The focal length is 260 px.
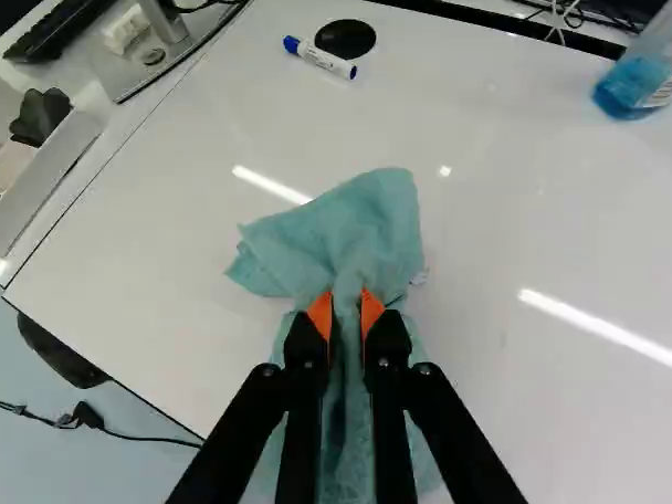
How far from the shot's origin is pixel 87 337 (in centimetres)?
26.1

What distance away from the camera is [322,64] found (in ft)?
1.20

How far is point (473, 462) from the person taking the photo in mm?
83

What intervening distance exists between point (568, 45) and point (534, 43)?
0.06 m

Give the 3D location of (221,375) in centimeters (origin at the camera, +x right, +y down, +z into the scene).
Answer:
(-10.4, 11.2, 23.8)

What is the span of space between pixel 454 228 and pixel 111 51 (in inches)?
26.93

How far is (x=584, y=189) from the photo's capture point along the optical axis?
10.72 inches

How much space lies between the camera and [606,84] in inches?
11.45

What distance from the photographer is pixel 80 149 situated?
0.41 meters

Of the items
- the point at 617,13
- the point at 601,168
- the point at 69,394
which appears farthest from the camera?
the point at 69,394

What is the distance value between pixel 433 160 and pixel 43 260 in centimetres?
46.0

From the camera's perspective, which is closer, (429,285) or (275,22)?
(429,285)

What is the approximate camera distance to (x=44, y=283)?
289mm

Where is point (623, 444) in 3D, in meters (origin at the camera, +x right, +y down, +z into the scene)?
(0.229, 0.154, 0.190)

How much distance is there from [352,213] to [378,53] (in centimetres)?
32.8

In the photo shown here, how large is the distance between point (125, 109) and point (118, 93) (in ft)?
0.12

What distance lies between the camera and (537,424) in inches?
7.97

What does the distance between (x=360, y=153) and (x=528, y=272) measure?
21.8 cm

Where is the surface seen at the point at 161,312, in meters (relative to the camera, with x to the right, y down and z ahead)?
(-0.174, 0.060, 0.264)

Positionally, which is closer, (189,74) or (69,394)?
(189,74)

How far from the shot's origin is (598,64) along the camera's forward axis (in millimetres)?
332

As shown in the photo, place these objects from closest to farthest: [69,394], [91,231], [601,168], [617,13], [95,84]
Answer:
[601,168] → [91,231] → [617,13] → [95,84] → [69,394]

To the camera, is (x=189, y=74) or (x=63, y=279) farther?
(x=189, y=74)
